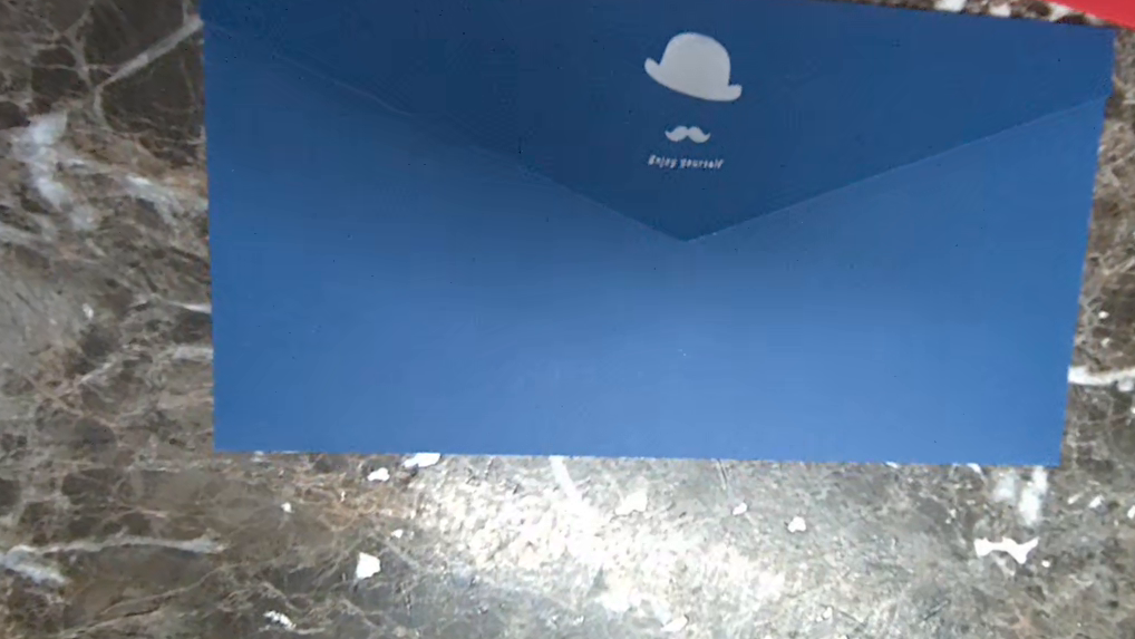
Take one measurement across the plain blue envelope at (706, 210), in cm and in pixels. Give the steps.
Physical span ≈ 21.9 cm
Opposite edges: (211, 198), (1088, 220)
Span in the image = √((1088 - 211)² + (220 - 198)²) = 877 px
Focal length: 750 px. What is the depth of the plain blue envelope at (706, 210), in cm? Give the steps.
Distance from the camera = focal length × physical span / span in the image = 750 × 21.9 / 877 = 18.7 cm
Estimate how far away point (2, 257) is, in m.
0.173
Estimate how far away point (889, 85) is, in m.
0.187
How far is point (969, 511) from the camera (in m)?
0.210
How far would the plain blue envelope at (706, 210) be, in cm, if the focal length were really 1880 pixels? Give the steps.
Distance from the camera = focal length × physical span / span in the image = 1880 × 21.9 / 877 = 46.9 cm
